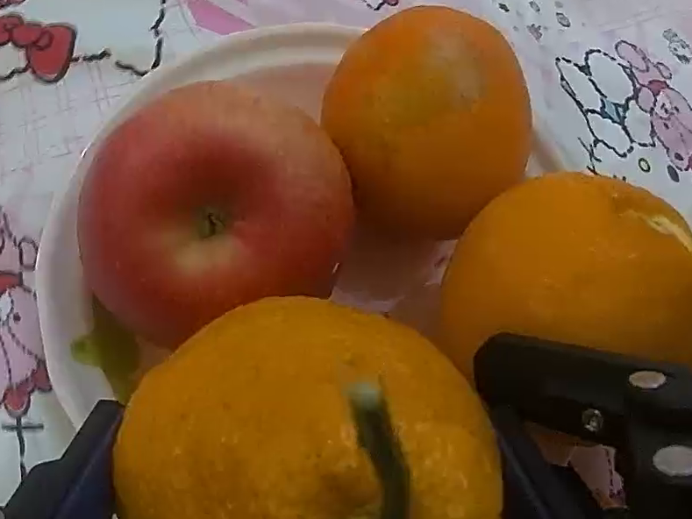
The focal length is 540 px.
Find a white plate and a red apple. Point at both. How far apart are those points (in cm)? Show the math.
White plate: at (384, 276), depth ≈ 19.5 cm
Red apple: at (218, 197), depth ≈ 12.8 cm
Difference across the image ≈ 5.4 cm
Depth difference = 19.5 - 12.8 = 6.7 cm
Distance = sqrt(difference across the image^2 + depth difference^2) = sqrt(5.4^2 + 6.7^2) = 8.6 cm
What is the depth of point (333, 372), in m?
0.085
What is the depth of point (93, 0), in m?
0.224
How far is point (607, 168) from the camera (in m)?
0.228
